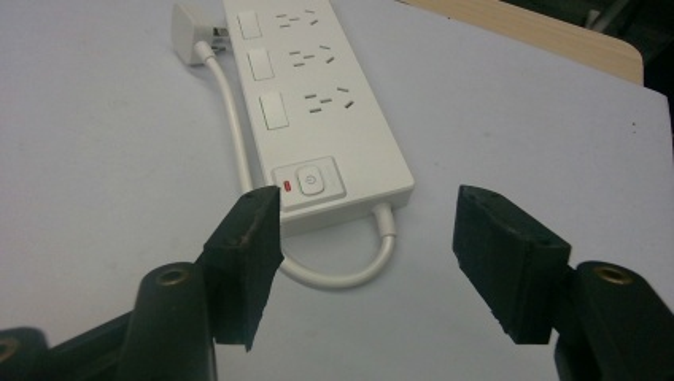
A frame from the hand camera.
[request] How far away from the viewer does the power strip @ (318, 119) sit? Report lengths in cm.
[reply] 22
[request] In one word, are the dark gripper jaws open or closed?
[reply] Open.
[request] distance between the power strip @ (318, 119) and the spot at (323, 161)? Report lengths in cm.
[reply] 3
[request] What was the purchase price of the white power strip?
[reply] The purchase price cannot be determined from the photo.
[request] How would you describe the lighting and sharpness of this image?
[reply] Somewhat dim and slightly soft.
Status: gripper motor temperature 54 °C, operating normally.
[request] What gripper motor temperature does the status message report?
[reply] The reported gripper motor temperature is 54 °C.
[request] Estimate the distance from the camera to the switch @ (309, 181). Report lengths in cm.
[reply] 20
[request] please estimate depth for the spot at (363, 157)
Report lengths in cm.
[reply] 21
